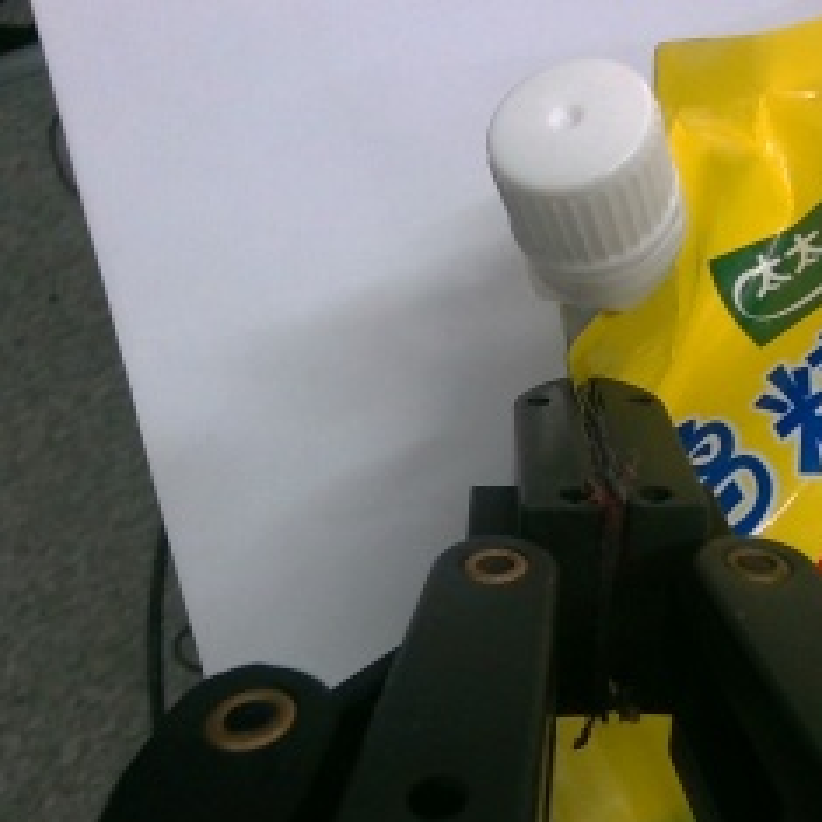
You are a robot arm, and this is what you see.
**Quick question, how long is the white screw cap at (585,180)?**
3.1 centimetres.

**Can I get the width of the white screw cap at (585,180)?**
2.1 centimetres.

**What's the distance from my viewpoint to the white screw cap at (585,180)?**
8.7 centimetres.

